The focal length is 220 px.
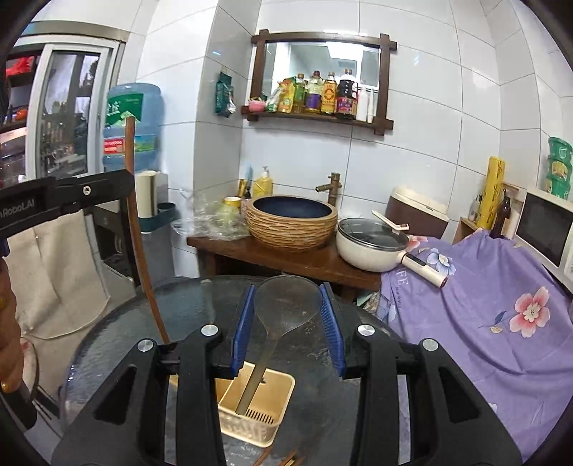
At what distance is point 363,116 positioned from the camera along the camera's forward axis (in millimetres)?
871

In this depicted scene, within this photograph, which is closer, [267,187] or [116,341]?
[116,341]

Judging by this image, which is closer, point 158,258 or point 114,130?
point 114,130

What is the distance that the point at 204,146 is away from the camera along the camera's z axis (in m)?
0.868

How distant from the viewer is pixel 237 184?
1.231 m

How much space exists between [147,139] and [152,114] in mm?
113

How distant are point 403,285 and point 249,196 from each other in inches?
33.38

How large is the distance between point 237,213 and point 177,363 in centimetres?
93.9

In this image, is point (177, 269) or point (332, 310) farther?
point (177, 269)

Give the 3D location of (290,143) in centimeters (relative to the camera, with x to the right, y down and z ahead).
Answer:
(2.5, -45.9, 109.0)

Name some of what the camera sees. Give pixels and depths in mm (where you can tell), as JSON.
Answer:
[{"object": "round glass bench", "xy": [197, 299]}, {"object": "woven-look basin", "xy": [292, 226], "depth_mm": 768}, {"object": "dark wooden counter", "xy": [272, 258], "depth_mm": 789}, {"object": "caddy", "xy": [256, 405]}, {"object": "lidded white pan", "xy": [372, 247], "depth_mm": 685}, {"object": "translucent ladle", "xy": [287, 305]}]

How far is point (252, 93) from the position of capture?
3.353 feet

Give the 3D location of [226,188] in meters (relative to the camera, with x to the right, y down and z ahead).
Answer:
(-0.315, -0.227, 1.122)

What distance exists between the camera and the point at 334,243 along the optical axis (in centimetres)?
95.8

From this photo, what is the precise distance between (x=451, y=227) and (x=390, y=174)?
0.470 meters

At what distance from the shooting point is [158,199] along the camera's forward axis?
34.14 inches

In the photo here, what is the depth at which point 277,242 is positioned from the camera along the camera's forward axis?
0.813m

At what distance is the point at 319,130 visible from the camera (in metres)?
1.027
